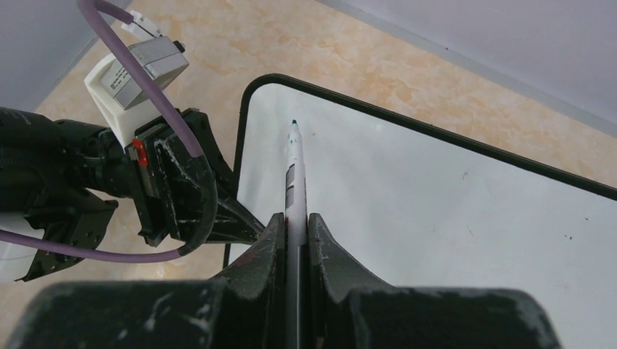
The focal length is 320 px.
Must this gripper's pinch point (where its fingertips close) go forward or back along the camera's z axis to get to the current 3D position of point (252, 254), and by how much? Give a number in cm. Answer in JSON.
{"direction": "back", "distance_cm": 5.9}

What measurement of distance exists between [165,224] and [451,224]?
0.734 feet

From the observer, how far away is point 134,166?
22.5 centimetres

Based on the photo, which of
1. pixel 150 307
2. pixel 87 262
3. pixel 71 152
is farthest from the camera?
pixel 87 262

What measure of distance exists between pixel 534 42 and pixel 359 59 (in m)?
0.231

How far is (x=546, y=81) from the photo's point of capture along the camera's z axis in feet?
1.483

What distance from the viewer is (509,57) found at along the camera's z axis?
1.477 feet

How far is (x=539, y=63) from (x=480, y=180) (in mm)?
357

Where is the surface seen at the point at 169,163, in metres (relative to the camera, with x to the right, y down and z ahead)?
(-0.101, -0.010, 0.229)

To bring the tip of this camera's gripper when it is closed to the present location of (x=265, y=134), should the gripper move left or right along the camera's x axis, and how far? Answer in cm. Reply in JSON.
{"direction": "left", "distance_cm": 2.8}

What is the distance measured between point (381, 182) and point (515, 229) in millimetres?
92

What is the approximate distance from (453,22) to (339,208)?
1.226ft

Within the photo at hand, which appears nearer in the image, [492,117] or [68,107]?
[492,117]

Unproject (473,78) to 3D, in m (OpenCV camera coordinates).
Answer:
(0.244, -0.145, 0.463)

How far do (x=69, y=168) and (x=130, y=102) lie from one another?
0.343 feet

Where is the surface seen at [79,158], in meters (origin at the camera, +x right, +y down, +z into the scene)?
(-0.186, -0.015, 0.253)

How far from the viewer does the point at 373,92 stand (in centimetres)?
46.2

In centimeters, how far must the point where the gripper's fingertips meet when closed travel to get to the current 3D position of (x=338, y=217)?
9.9

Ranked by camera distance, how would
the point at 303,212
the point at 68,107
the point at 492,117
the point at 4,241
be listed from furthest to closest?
the point at 68,107 → the point at 492,117 → the point at 4,241 → the point at 303,212

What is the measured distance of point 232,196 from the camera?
0.262 metres

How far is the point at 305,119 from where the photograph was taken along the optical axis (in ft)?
0.706

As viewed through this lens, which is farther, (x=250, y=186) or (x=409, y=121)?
(x=250, y=186)

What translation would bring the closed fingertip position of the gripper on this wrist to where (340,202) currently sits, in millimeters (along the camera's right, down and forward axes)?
(28, -1, 89)

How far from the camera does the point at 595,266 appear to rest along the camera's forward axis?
198mm

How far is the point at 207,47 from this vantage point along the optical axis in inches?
19.34

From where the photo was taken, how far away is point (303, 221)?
0.409ft
